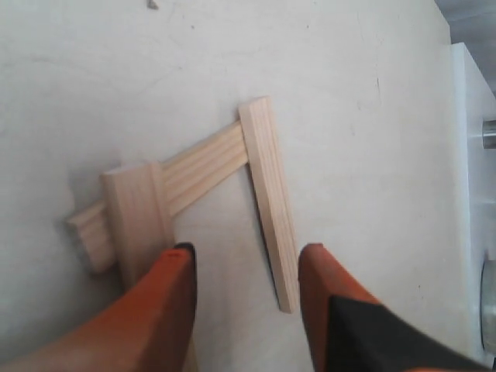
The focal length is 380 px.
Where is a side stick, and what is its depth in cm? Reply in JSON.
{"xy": [271, 201], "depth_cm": 18.7}
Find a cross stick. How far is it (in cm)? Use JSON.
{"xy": [203, 167], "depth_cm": 15.7}
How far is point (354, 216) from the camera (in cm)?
29.3
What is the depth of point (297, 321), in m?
0.216
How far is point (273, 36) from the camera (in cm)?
21.5
